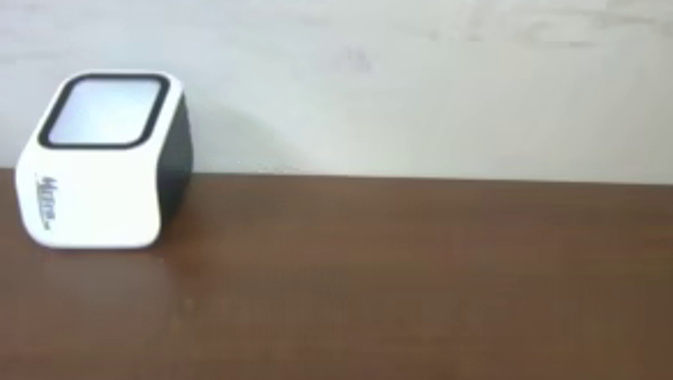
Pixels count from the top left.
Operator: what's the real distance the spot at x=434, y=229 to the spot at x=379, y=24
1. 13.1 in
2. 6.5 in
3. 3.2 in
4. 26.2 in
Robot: 2
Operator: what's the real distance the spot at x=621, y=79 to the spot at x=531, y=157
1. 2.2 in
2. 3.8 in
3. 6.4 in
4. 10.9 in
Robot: 2
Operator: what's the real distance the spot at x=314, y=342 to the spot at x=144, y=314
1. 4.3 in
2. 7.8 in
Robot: 1
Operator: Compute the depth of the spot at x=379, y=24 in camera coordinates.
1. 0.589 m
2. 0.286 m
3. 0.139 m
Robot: 1
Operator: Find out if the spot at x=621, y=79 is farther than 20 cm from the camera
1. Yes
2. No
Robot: 1
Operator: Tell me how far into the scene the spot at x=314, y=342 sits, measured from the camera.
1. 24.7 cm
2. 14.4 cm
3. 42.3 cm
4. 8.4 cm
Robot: 3
